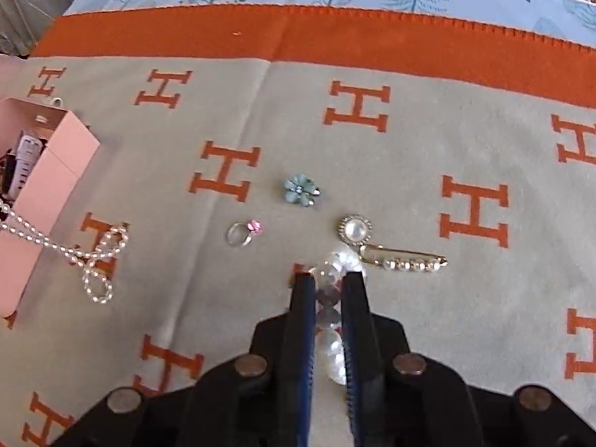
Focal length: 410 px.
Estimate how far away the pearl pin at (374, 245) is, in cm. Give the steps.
Actual size ≈ 6.3 cm
Endpoints: (337, 227), (429, 272)
Size in the image = √((429 - 337)² + (272 - 227)²) = 102 px
Depth = focal length × actual size / size in the image = 410 × 6.3 / 102 = 25.3 cm
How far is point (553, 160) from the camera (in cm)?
26.4
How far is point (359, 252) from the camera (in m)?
0.249
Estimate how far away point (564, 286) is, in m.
0.220
